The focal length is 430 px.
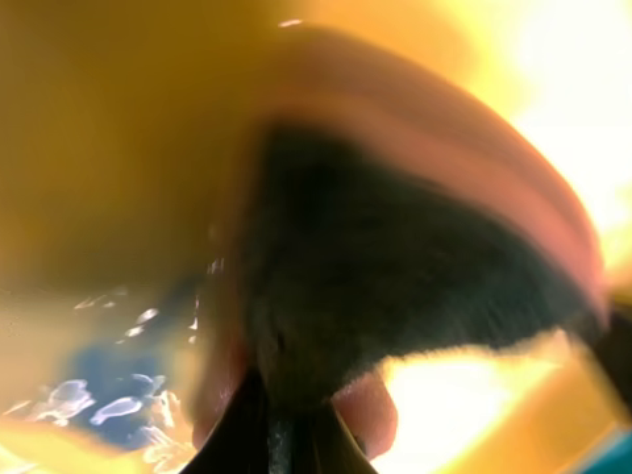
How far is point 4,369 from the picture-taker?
0.286ft

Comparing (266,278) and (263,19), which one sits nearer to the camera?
(263,19)

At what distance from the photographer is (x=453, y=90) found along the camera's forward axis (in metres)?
0.081

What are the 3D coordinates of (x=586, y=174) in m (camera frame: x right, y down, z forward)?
(0.059, -0.014, 0.099)

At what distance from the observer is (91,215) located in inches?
2.91

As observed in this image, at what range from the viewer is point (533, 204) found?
0.099 m

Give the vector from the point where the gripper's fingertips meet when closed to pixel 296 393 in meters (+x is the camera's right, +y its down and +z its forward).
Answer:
(0.006, -0.005, -0.016)

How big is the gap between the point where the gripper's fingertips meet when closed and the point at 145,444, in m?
0.048

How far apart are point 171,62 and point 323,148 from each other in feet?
0.097

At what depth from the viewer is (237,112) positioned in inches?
2.84

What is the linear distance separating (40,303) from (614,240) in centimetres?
13.2

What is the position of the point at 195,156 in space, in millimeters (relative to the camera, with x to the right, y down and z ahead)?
(-21, -14, 74)

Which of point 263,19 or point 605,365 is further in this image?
point 605,365

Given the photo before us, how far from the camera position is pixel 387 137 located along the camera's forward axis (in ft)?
0.266

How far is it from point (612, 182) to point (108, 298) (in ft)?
0.370

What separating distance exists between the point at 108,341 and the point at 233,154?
0.165 feet

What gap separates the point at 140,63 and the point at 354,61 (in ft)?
0.115

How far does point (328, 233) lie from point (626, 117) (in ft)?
0.213

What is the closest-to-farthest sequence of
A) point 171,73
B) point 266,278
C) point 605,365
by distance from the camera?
point 171,73
point 266,278
point 605,365

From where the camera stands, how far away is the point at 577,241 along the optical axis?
108 millimetres

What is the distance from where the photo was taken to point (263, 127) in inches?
2.95

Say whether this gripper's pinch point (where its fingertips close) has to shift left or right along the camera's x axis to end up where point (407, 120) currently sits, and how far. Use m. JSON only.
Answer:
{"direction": "right", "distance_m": 0.026}

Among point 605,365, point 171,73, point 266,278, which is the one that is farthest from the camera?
point 605,365

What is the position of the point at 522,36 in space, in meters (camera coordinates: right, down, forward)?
(0.036, -0.035, 0.078)

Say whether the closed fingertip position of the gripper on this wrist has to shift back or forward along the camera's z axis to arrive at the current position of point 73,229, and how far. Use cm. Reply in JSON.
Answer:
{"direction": "back", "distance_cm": 2.0}

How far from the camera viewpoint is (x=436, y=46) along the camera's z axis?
0.075 m

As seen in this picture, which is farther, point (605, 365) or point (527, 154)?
point (605, 365)
